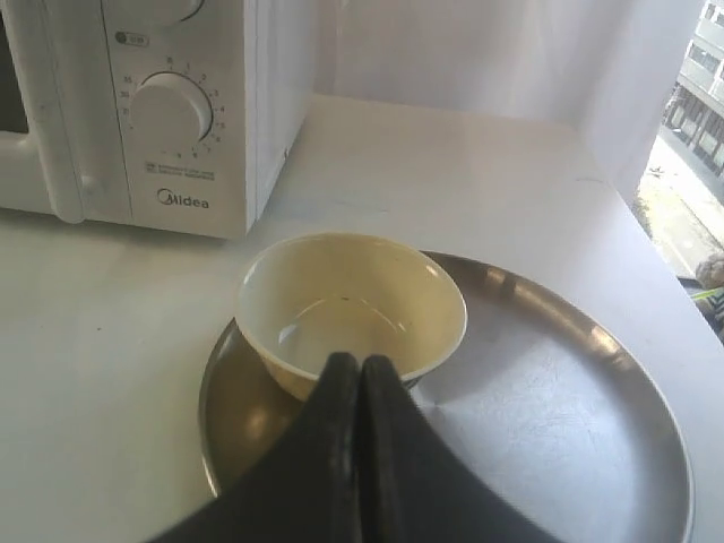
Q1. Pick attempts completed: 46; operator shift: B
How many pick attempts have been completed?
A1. 46 pick attempts

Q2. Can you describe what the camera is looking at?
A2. A pale cream bowl sits on a round metal tray on a white surface, with the dark gripper fingers in front of it. Part of a white Midea appliance with dials stands behind to the left. At the right edge, a street and a building can be seen outside.

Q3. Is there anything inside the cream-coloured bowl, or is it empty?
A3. The bowl looks empty.

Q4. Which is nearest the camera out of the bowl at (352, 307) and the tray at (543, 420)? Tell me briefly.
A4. I'd say the tray.

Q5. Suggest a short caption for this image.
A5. Cream bowl resting on a metal tray

